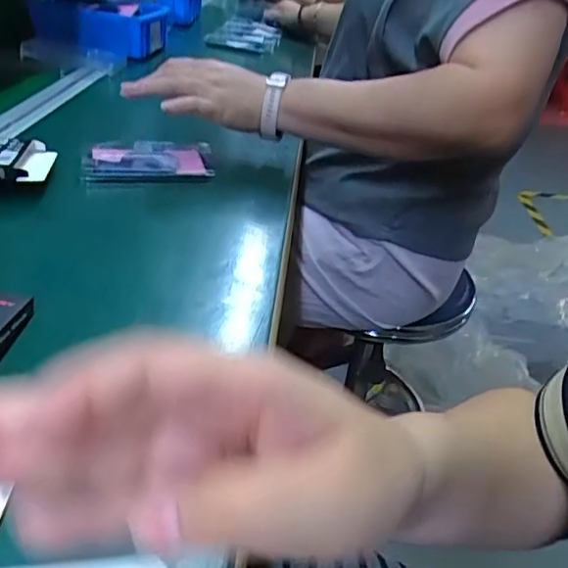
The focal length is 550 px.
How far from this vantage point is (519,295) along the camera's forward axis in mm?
1289

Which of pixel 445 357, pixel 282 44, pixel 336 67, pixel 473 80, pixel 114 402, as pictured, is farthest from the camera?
pixel 282 44

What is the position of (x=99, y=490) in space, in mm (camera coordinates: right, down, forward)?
(-57, 64, 171)

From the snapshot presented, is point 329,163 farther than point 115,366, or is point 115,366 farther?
point 329,163

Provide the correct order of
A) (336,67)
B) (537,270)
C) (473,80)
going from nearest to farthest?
1. (473,80)
2. (336,67)
3. (537,270)

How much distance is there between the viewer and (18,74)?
1.063 metres

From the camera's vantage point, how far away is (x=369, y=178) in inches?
27.49

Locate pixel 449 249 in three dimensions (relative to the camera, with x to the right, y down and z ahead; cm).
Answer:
(21.5, -4.5, 72.2)

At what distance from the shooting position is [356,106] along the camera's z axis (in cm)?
57.5

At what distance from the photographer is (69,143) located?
0.784 m

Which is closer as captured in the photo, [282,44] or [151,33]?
[151,33]

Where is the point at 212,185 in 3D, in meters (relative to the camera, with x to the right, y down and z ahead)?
(-0.070, -0.096, 0.540)

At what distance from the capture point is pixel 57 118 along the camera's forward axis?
2.565ft

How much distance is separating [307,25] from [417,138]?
87.1 centimetres

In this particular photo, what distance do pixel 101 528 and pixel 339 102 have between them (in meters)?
0.492

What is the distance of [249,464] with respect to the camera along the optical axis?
16.0cm

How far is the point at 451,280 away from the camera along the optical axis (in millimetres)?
788

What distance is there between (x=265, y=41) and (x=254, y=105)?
2.253 feet

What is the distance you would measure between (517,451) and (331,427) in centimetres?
15.6

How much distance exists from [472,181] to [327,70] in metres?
0.291

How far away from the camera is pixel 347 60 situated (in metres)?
0.724

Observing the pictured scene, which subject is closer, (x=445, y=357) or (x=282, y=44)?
(x=445, y=357)

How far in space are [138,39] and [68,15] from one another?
5.25 inches
